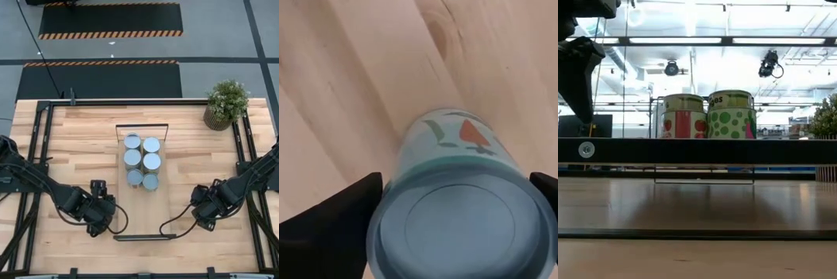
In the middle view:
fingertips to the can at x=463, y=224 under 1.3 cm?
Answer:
No.
